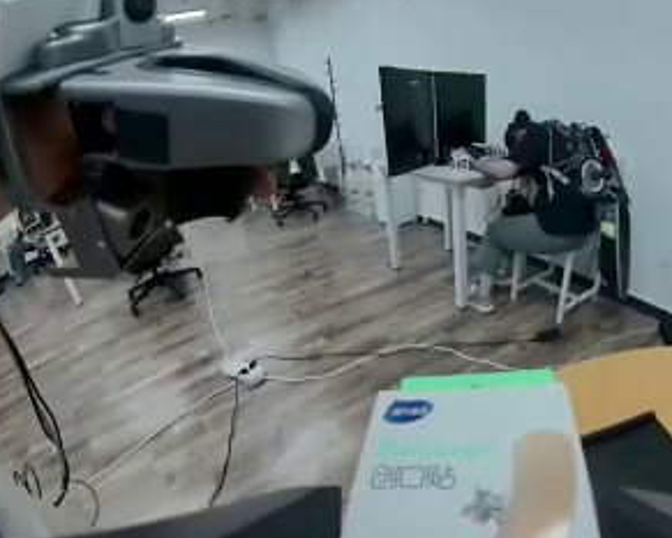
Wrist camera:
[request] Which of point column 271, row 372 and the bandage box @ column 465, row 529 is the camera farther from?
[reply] Point column 271, row 372
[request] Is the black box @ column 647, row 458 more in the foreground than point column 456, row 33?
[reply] Yes
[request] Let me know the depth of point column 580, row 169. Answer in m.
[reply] 1.20 m
